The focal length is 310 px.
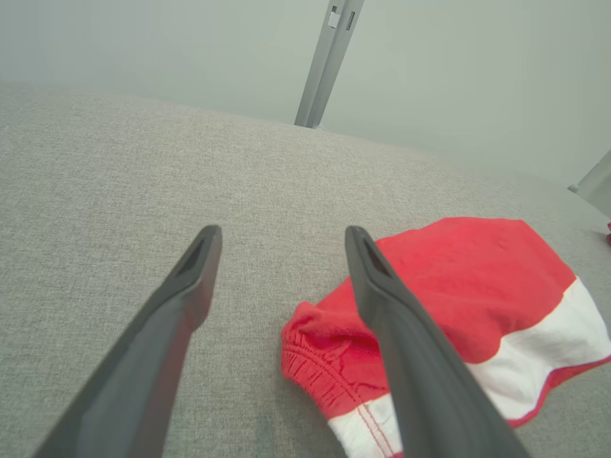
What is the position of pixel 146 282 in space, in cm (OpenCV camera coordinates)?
(-10.2, 3.5, 19.1)

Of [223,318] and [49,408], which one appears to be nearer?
[49,408]

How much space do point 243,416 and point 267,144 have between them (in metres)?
0.285

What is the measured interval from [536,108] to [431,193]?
0.744 meters

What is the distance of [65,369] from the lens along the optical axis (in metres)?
0.147

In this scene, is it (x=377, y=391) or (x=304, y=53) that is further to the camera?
(x=304, y=53)

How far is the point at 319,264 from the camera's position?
0.814 feet

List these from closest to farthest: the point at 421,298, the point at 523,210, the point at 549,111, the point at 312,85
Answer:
1. the point at 421,298
2. the point at 523,210
3. the point at 312,85
4. the point at 549,111

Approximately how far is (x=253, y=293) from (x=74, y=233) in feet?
0.430

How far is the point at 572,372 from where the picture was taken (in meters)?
0.194

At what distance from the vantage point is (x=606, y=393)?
259 millimetres

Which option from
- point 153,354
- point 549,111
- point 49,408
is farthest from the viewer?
point 549,111

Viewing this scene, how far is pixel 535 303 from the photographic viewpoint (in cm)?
19.4

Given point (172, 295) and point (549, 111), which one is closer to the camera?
point (172, 295)

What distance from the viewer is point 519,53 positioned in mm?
765

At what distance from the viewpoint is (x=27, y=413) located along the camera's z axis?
5.16 inches

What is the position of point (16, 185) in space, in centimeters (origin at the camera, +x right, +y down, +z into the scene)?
(-22.1, -3.3, 20.9)

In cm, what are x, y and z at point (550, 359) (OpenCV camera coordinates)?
(14.1, 7.5, 18.9)

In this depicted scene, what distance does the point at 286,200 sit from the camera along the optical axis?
11.46 inches

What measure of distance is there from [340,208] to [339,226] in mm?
27

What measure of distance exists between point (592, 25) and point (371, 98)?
0.549 metres

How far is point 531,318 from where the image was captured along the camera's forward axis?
7.24 inches

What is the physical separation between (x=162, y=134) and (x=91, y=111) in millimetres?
90
